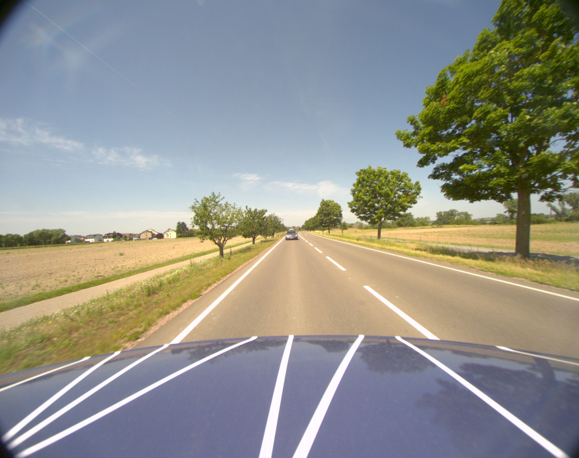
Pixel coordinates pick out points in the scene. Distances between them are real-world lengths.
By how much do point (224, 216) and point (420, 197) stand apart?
68.1 ft

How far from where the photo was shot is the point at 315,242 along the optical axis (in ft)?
82.0

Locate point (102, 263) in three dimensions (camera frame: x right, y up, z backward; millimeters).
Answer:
(-20500, -3801, -22877)

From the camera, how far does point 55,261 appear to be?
27.8 metres

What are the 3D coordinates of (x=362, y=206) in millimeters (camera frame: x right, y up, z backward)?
(7913, 2378, -22366)

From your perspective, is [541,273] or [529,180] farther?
[529,180]

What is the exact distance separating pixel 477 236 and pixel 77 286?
45.8 m

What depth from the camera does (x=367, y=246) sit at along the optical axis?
17.8 metres

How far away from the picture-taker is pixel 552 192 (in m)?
8.50

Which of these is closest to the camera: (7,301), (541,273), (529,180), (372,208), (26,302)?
(541,273)

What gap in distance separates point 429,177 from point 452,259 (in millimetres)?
4631

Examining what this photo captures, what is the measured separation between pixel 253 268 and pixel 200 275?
7.32 feet

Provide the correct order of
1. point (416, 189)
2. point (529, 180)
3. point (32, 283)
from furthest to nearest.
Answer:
point (416, 189)
point (32, 283)
point (529, 180)

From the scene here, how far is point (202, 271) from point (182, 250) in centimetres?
3026

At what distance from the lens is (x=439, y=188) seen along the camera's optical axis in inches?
428

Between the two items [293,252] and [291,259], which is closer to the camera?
[291,259]

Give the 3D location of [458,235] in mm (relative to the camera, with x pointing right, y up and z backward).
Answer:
(29349, -1088, -35817)

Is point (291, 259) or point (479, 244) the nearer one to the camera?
point (291, 259)

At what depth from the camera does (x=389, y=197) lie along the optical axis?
68.4 ft

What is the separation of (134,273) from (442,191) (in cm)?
2012

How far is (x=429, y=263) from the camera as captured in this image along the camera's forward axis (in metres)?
9.02

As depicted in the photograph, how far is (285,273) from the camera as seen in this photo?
797 centimetres

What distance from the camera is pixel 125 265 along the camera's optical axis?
20.2m
